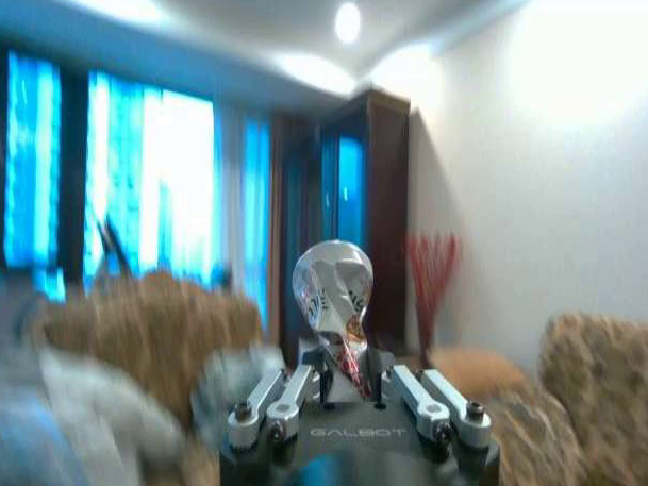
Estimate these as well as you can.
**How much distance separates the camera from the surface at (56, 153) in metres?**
About 3.06 m

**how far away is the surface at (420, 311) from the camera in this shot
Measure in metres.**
About 2.38 m

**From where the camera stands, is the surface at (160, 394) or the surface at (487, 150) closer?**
The surface at (160, 394)

